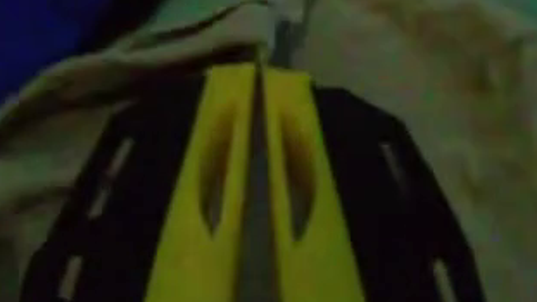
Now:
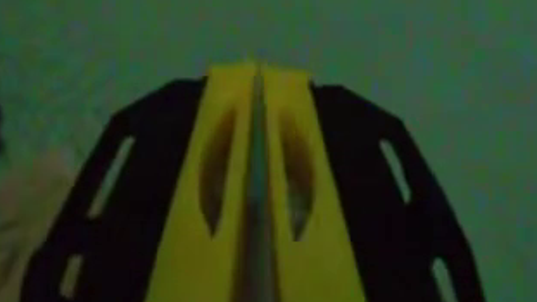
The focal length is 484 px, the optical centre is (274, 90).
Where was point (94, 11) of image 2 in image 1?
out of view
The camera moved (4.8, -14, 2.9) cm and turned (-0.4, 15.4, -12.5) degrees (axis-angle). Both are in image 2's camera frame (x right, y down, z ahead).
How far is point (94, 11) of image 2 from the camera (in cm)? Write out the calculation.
Match in image 1: out of view, so can't triangulate
Estimated depth ≈ 36.0 cm
